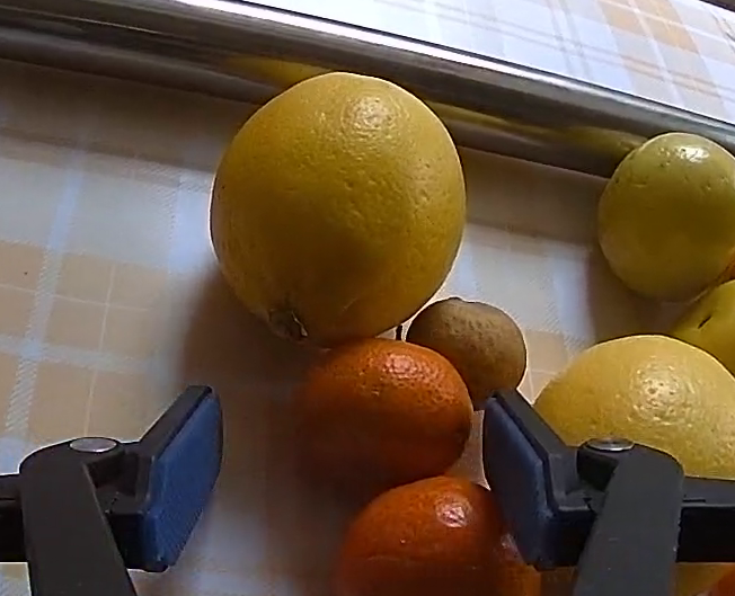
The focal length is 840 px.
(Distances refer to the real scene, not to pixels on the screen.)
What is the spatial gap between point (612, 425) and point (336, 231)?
6.5 centimetres

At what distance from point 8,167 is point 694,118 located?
0.680 ft

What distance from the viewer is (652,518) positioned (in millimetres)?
87

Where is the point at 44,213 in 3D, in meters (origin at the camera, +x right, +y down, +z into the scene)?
(-0.078, -0.019, 0.194)

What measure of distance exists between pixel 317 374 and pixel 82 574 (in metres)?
0.091

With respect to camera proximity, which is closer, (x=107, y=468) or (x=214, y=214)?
(x=107, y=468)

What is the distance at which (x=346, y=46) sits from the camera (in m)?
0.223

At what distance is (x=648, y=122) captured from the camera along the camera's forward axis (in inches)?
9.76

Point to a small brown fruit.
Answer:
[468, 343]

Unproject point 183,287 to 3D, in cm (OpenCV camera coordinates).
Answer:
(-4.3, -0.2, 19.6)

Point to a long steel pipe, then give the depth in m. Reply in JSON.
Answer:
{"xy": [141, 9], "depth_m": 0.209}

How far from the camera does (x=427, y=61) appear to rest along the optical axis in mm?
229

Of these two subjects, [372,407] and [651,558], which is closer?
[651,558]

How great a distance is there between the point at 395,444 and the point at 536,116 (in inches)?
4.85

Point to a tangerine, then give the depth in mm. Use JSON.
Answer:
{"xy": [434, 557], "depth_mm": 144}

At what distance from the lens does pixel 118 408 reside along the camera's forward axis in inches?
6.86

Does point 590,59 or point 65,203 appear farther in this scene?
point 590,59

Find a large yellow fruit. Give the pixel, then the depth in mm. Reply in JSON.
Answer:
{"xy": [338, 206], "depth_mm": 164}

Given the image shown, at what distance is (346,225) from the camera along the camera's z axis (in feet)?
0.540

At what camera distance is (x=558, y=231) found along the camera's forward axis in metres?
0.248

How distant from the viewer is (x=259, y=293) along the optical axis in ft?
0.562
